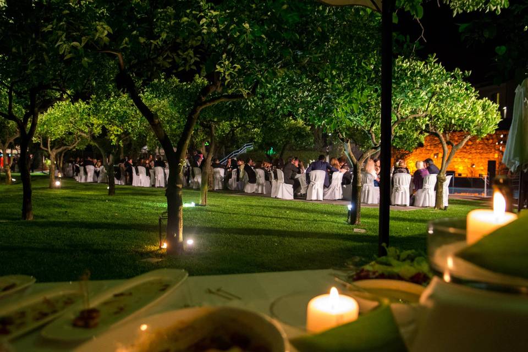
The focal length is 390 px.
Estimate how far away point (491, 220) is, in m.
0.612
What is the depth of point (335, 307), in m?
0.831
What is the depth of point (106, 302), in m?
0.955
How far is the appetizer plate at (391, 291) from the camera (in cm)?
106.9
